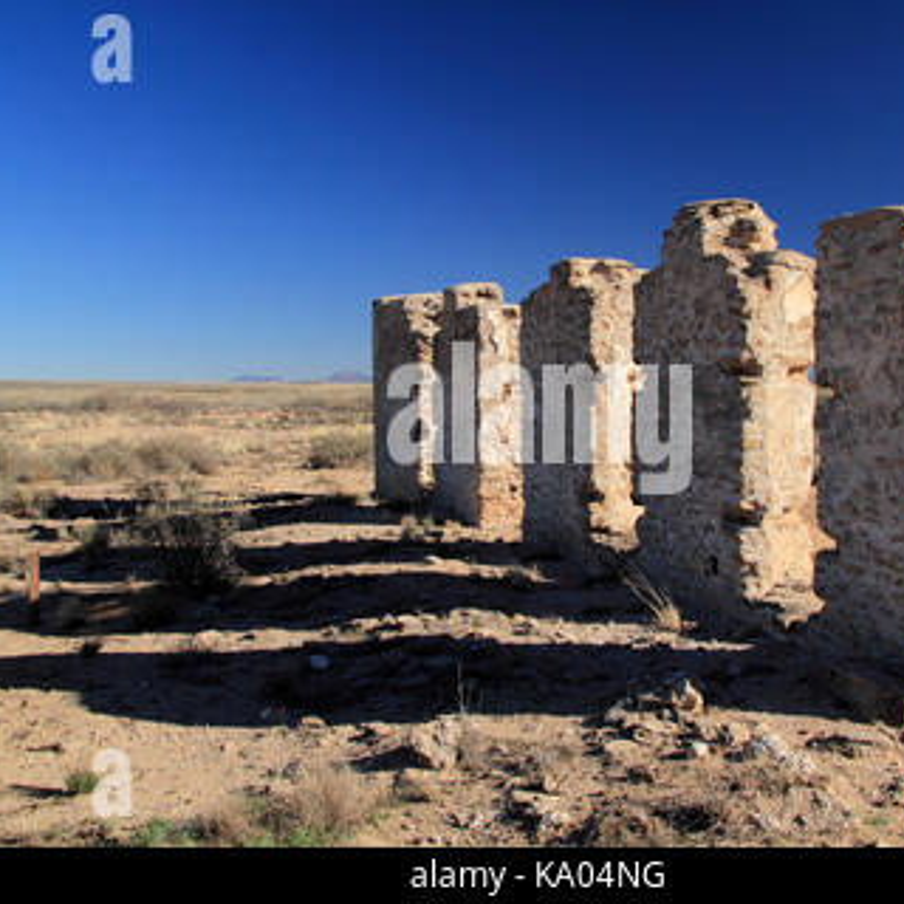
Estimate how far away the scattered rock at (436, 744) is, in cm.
431.8
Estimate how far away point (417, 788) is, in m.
3.943
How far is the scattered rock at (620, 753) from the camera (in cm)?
427.3
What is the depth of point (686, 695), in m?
4.727
